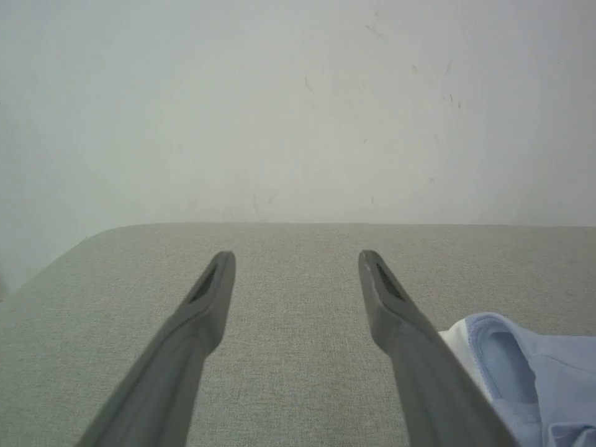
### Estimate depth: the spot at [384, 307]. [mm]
Around 79 mm.

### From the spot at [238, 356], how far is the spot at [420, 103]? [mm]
Around 577 mm.

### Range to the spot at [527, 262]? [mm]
Around 386 mm.

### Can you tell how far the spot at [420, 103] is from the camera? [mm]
Around 605 mm.

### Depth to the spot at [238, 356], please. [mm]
Around 262 mm.

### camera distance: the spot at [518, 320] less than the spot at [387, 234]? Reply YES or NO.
YES.

